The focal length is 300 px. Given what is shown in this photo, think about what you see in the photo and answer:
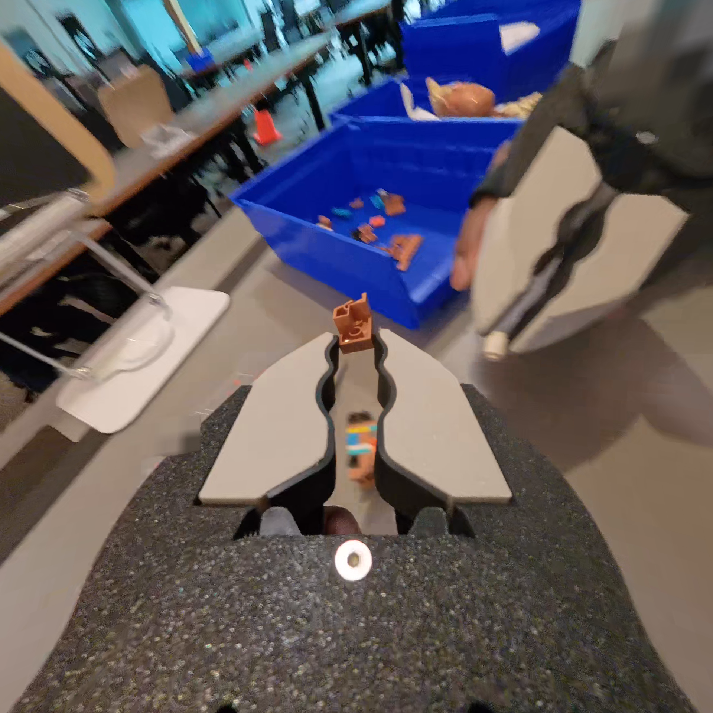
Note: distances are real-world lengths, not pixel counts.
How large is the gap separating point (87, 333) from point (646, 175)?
7.668ft

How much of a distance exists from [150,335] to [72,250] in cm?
125.2

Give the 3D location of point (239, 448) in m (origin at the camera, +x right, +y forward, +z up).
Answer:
(-0.029, 0.074, -0.023)

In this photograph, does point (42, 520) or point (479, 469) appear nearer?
point (479, 469)

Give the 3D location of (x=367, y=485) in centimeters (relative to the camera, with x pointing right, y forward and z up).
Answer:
(0.8, 22.2, -9.6)

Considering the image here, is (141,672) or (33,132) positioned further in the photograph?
(33,132)

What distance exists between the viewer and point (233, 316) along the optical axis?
0.41 meters

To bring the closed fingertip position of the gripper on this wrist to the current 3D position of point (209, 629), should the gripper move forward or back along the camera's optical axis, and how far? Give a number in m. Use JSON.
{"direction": "back", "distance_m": 0.102}

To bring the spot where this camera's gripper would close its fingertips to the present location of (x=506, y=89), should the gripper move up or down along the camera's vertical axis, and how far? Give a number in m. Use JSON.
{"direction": "up", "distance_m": 0.507}

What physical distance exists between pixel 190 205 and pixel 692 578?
247.1 cm

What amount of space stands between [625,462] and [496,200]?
18.4 cm

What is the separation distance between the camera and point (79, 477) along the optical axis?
31.2cm

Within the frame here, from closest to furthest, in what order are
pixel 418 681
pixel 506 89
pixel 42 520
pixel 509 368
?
pixel 418 681
pixel 509 368
pixel 42 520
pixel 506 89

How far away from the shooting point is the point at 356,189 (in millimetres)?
488

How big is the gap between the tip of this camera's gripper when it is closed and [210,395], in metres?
0.25

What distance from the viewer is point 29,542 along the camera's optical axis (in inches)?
11.15

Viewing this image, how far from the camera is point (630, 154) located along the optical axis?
0.420ft

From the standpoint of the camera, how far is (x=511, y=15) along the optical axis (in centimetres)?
66.0

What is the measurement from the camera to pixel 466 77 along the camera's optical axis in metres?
0.61

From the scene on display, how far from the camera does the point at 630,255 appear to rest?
0.394ft

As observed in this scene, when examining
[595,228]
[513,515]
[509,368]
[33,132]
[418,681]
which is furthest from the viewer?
[33,132]

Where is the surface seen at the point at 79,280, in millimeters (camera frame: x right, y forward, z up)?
(-1184, 1278, 324)

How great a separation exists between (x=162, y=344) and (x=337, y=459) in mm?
304

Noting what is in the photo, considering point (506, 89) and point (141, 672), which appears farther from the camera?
point (506, 89)

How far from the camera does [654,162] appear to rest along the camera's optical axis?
0.410 ft

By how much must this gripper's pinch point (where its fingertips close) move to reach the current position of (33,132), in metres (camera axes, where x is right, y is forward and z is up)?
(-0.353, 0.183, 0.236)

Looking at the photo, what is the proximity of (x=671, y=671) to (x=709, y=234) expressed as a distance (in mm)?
198
